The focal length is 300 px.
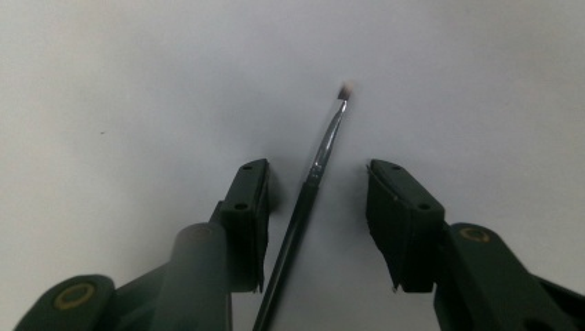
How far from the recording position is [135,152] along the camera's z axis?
110mm

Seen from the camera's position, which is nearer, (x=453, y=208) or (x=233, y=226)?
(x=233, y=226)

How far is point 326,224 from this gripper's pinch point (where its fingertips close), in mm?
14

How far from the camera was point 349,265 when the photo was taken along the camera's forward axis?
116mm

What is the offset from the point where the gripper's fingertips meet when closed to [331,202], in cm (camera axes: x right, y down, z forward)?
(0.6, 0.5, -0.1)

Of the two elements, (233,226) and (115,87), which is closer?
(233,226)

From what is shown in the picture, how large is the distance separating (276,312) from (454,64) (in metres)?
0.114

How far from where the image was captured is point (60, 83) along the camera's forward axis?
0.348 feet

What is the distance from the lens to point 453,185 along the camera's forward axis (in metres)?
0.109

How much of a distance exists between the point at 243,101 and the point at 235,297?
76mm

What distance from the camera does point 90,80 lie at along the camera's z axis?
0.106m

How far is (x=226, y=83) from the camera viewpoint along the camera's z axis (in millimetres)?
105

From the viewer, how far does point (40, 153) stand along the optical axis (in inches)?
4.37

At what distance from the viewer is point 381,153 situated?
108 mm

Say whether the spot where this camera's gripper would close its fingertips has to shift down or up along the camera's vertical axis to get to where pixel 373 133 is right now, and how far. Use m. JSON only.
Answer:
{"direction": "up", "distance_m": 0.020}

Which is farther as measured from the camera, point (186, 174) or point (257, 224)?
point (186, 174)

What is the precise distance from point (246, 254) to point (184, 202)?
5.2cm

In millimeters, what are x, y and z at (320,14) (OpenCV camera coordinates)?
(10, -51, 100)

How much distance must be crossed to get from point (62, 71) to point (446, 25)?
134 mm

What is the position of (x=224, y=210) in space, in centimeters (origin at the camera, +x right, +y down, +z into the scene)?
(-1.5, 1.0, 6.8)

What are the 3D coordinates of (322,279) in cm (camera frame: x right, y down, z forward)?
(1.2, 4.4, 11.7)

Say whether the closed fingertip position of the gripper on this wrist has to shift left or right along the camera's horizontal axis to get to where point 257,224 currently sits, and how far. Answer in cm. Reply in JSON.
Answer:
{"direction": "left", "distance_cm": 1.7}

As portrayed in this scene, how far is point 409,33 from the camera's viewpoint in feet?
0.330

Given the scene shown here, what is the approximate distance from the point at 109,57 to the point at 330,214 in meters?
0.097
